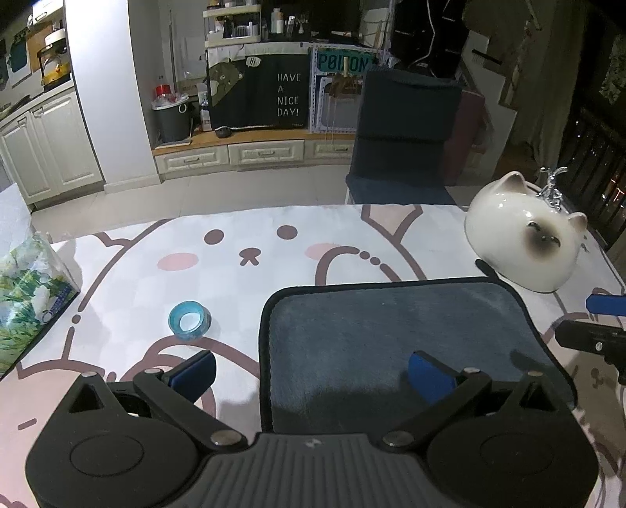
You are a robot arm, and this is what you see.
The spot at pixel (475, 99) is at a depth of 1.3 m.
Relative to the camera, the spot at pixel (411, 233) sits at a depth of 0.4 m.
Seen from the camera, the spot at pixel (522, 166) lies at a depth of 2.0 m.
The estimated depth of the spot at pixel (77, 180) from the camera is 1.5 m.
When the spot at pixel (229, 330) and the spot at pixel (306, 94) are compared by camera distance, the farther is the spot at pixel (306, 94).
